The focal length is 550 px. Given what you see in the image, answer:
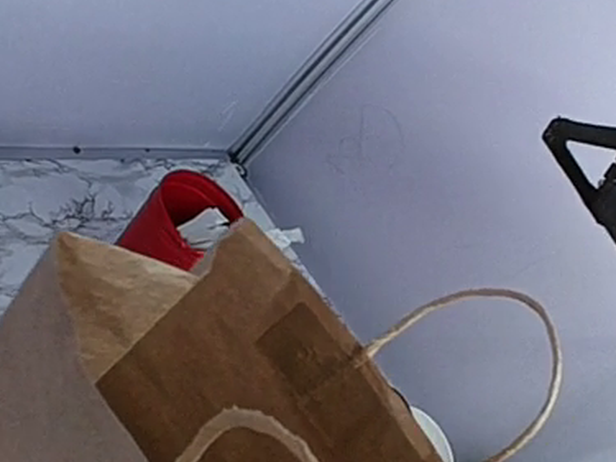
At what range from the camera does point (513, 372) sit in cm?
77.7

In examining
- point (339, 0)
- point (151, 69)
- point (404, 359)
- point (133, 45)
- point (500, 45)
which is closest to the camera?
point (133, 45)

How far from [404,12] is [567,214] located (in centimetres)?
40.3

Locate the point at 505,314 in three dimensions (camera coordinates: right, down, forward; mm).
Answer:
(291, 125, 780)

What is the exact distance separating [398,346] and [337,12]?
538 mm

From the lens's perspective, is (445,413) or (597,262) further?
(445,413)

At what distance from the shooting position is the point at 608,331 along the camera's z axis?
70.0 cm

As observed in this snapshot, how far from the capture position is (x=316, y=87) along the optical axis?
915 millimetres

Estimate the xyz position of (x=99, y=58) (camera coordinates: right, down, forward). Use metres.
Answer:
(-0.249, -0.201, 0.605)

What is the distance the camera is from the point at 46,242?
55.7 cm

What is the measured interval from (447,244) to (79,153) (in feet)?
1.788

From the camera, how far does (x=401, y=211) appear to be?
2.809 feet

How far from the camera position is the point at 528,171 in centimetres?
74.8

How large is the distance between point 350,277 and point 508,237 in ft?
0.880

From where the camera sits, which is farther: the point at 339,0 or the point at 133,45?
the point at 339,0

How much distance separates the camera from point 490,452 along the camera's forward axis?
31.53 inches

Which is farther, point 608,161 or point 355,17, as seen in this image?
point 355,17

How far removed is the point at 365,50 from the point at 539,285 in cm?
46.0

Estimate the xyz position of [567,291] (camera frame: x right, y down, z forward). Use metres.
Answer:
(0.369, 0.089, 0.730)

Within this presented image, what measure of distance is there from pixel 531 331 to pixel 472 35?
17.75 inches

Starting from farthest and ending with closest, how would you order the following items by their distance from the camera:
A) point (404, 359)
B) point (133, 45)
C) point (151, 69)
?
1. point (404, 359)
2. point (151, 69)
3. point (133, 45)

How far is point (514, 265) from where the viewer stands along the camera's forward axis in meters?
0.767

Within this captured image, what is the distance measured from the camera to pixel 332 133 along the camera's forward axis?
910 mm
